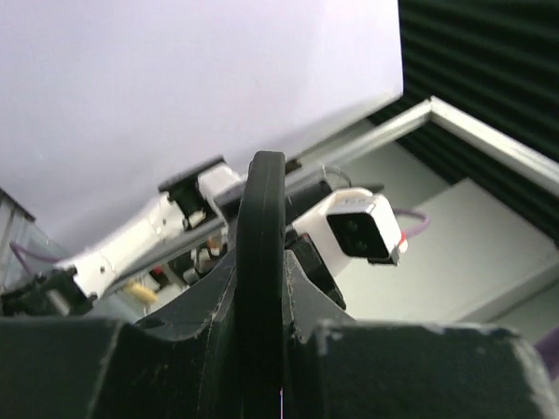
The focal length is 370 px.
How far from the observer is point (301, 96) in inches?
34.20

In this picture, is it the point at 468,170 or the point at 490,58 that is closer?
the point at 490,58

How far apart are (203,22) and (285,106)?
26.3cm

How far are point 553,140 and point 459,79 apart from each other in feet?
2.55

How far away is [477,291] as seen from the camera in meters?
2.46

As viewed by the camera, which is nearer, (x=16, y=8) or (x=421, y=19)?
(x=16, y=8)

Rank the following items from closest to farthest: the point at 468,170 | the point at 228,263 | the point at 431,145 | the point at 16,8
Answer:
1. the point at 228,263
2. the point at 16,8
3. the point at 468,170
4. the point at 431,145

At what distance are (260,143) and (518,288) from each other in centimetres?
236.8

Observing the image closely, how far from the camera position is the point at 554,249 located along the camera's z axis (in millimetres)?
2531

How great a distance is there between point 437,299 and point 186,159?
2.21 meters

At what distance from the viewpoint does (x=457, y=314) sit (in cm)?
238.1

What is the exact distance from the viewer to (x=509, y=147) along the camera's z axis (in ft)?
2.40

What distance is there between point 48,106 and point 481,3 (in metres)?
2.58

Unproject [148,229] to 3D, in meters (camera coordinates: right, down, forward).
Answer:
(-0.201, 0.030, 0.563)

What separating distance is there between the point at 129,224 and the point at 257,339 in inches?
20.39

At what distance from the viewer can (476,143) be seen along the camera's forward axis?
791 millimetres

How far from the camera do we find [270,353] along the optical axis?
9.2 centimetres

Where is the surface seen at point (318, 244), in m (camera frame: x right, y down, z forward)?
(0.028, 0.026, 0.267)

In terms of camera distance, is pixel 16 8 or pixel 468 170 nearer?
pixel 16 8

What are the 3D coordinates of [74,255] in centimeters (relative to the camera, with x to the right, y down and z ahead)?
(-46.8, 10.4, 82.6)

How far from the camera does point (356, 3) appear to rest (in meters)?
0.80

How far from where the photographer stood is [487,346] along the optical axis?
0.03m

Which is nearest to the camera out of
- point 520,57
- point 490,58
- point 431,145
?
point 520,57
